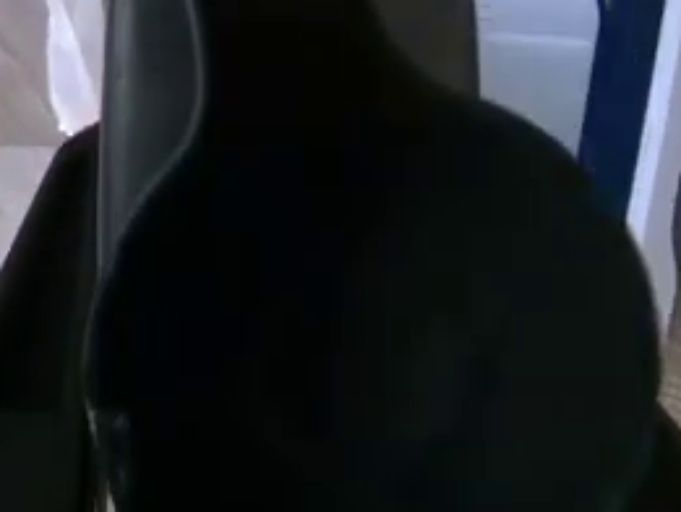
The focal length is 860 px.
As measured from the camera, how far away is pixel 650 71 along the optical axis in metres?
0.187

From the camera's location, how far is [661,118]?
0.626 feet

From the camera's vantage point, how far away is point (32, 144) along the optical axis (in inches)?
13.47

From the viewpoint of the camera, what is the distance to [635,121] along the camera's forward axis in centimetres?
19.1

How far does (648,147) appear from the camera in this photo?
189 millimetres

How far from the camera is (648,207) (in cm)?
19.4
